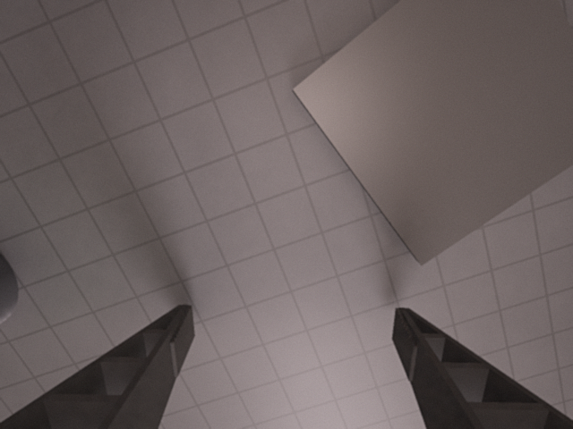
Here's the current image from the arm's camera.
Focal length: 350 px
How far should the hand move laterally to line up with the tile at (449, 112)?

right by 5.2 centimeters

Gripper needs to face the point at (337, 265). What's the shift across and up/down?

right by 1.8 centimeters; up by 2.1 centimeters

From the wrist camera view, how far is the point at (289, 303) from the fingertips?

approximately 0.8 centimeters

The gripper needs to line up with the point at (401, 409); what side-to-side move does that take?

right by 5.0 centimeters

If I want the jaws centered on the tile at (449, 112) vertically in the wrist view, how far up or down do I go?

up by 8.0 centimeters

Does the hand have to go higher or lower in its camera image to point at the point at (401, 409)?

down

